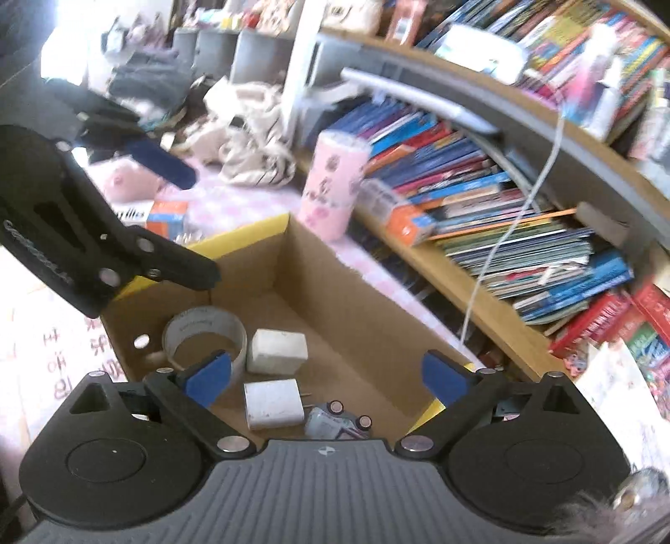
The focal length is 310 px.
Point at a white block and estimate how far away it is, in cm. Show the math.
Position in the image: (277, 350)
Endpoints: (249, 350), (308, 357)
Size in pixels = √((308 - 249)² + (357 - 350)²) = 59 px
Physical size ≈ 5.7 cm
Depth = focal length · physical size / size in pixels = 310 · 5.7 / 59 = 29.9 cm
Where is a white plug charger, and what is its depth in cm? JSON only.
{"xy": [272, 404], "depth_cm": 26.4}
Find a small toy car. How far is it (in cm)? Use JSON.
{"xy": [335, 421], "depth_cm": 25.1}
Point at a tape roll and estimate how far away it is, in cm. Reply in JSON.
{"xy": [201, 327], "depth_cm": 31.5}
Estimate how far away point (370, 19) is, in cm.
39.3
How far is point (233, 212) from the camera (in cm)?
51.2
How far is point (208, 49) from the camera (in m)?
0.960
